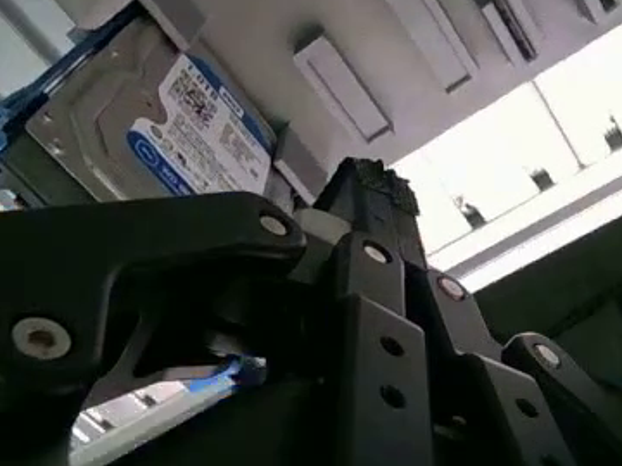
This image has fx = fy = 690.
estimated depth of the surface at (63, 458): 72 mm
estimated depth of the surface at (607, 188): 348 mm
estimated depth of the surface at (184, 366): 105 mm
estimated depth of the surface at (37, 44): 320 mm
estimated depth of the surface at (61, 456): 72 mm
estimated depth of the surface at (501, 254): 371 mm
